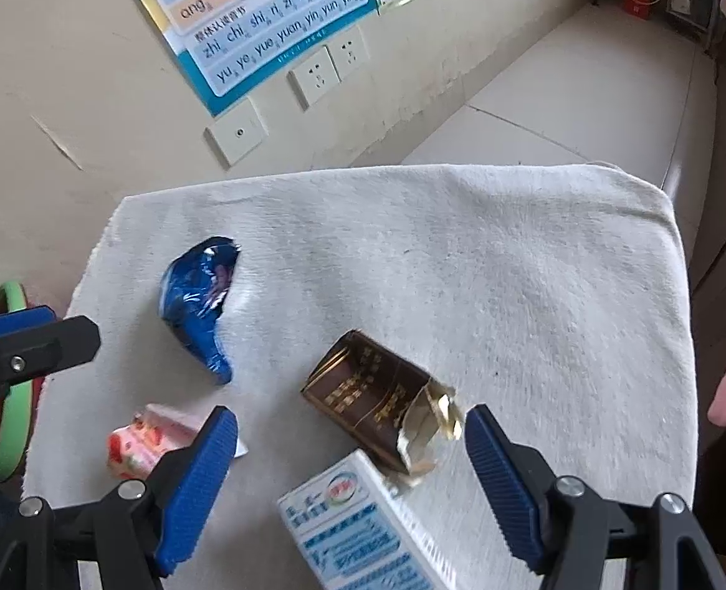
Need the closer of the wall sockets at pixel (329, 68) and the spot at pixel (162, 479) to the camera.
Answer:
the spot at pixel (162, 479)
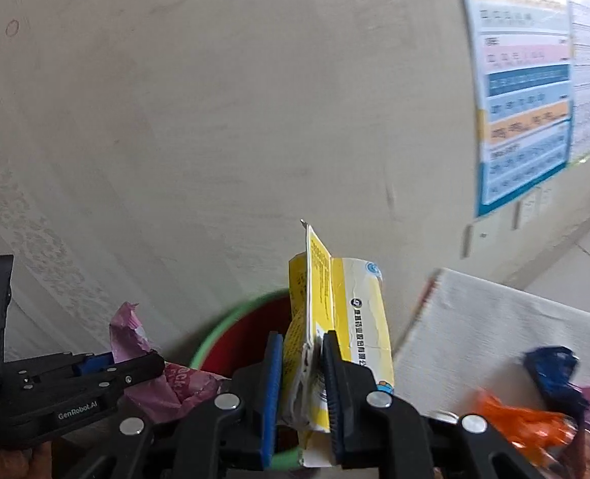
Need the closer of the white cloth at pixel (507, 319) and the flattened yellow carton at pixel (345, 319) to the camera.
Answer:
the flattened yellow carton
